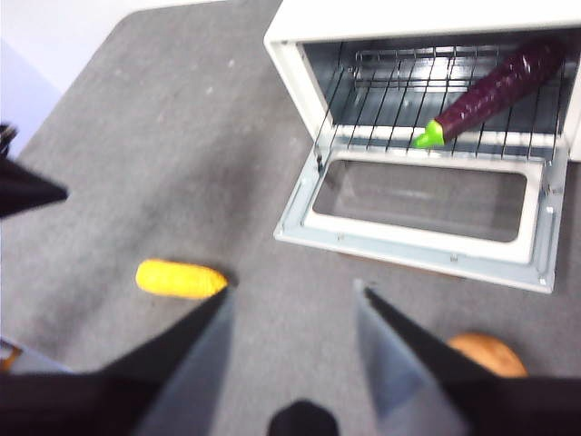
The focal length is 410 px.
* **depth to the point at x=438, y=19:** 0.35 meters
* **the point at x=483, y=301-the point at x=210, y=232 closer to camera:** the point at x=483, y=301
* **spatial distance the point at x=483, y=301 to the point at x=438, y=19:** 0.27 meters
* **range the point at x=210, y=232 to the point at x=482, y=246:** 0.36 meters
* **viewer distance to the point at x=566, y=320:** 0.39 meters
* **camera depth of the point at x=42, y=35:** 1.22 meters
